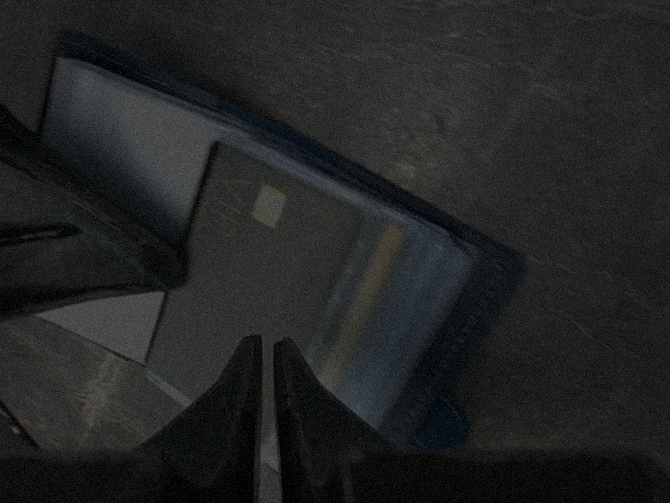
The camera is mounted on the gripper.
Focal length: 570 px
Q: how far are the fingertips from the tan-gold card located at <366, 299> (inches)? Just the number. 1.4
